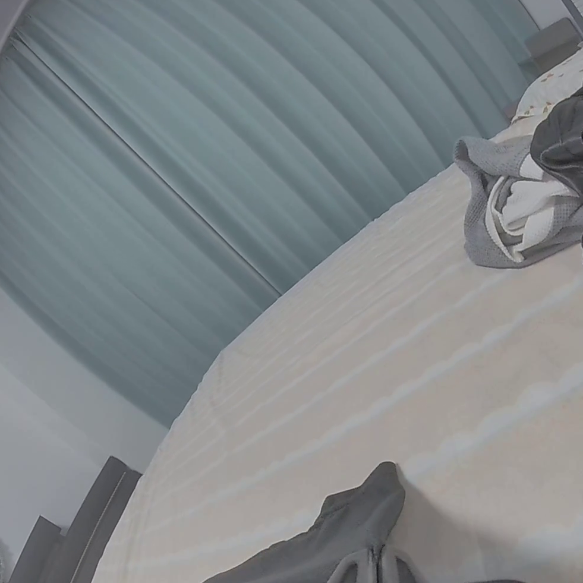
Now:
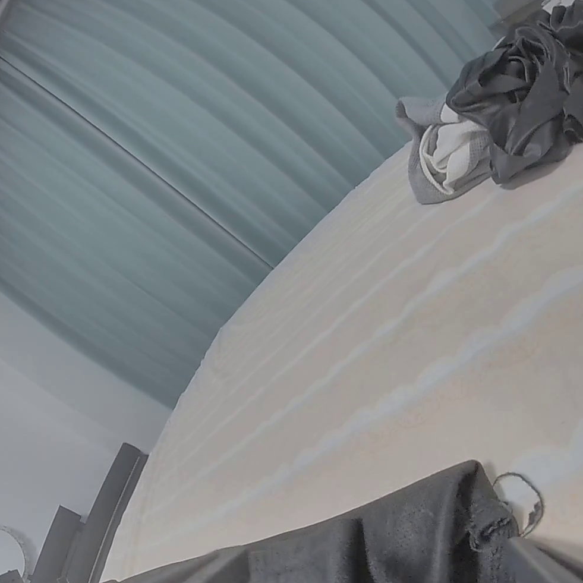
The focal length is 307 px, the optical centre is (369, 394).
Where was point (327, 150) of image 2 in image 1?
[346, 177]
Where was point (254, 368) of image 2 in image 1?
[264, 429]
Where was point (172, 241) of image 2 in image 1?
[178, 256]
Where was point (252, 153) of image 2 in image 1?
[269, 174]
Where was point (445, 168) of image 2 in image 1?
[519, 231]
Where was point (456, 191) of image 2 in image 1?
[526, 258]
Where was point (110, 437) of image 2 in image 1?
[97, 449]
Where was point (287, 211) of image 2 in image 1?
[300, 237]
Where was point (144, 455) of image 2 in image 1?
[132, 471]
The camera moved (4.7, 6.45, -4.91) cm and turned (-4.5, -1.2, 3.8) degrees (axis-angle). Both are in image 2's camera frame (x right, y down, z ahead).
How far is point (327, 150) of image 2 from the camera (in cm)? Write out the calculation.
Match in image 1: (346, 177)
Lens distortion: too large to triangulate
Depth: about 112.9 cm
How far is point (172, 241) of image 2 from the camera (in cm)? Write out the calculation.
Match in image 1: (178, 256)
Lens distortion: too large to triangulate
Depth: about 139.4 cm
